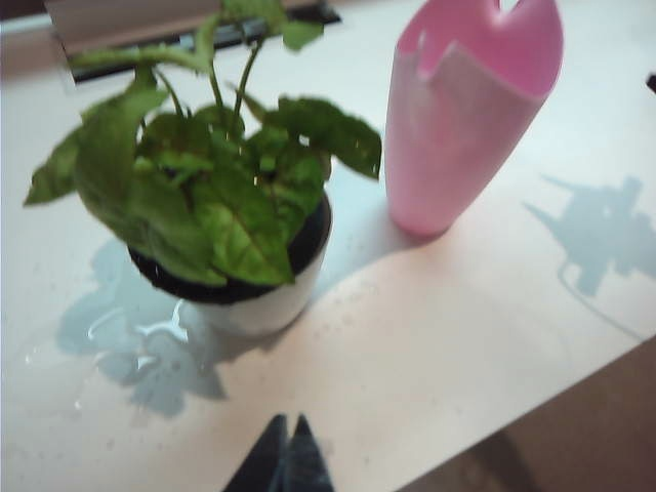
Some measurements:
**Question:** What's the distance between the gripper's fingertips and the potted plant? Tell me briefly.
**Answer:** Distance from the claw tips to the potted plant is estimated at 14.6 cm.

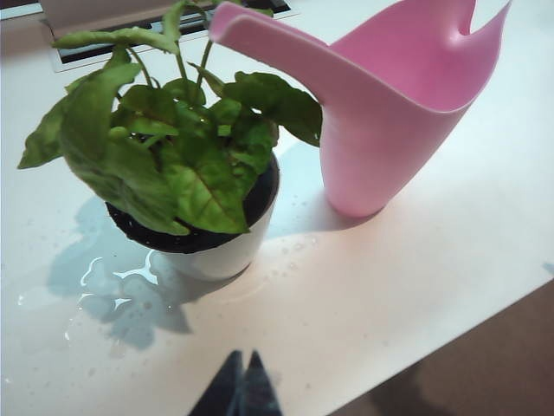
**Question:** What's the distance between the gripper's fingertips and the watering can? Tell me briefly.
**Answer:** Distance from the claw tips to the watering can is estimated at 20.5 cm.

